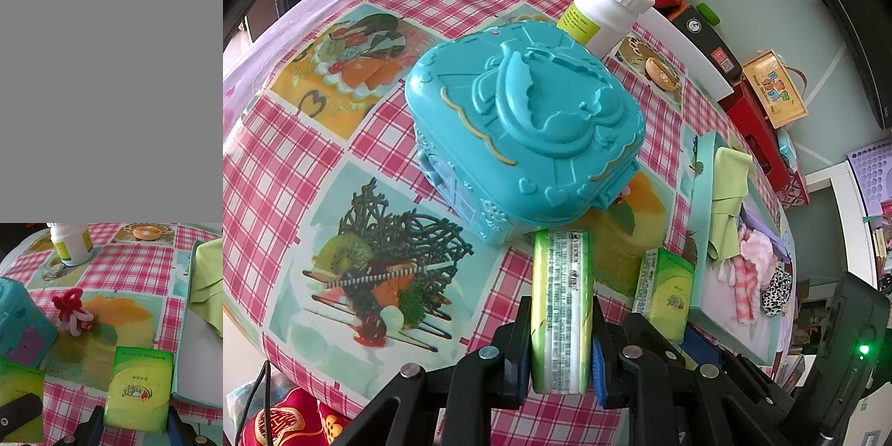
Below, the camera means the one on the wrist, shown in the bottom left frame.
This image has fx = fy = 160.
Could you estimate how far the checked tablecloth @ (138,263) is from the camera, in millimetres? I'd say 212 millimetres.
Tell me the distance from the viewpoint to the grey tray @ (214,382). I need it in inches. The camera is 4.4 inches from the grey tray @ (214,382).
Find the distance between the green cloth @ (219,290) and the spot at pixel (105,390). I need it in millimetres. I get 156 millimetres.
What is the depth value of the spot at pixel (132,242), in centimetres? Depth: 25.0 centimetres.
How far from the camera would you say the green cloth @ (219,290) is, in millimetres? I'd say 134 millimetres.
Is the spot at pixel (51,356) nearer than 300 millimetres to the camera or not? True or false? True.
